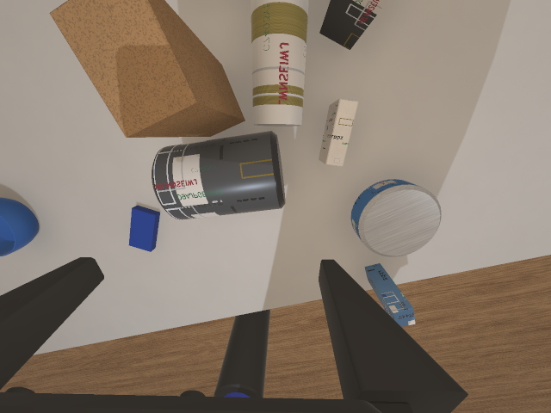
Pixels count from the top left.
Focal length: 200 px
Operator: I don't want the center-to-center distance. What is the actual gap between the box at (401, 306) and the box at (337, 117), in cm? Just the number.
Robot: 15
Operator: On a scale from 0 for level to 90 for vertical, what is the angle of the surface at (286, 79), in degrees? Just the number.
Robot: 18
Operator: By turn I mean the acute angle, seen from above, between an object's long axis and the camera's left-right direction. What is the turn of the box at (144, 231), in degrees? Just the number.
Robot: 72
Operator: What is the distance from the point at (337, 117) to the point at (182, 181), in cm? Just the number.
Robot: 14
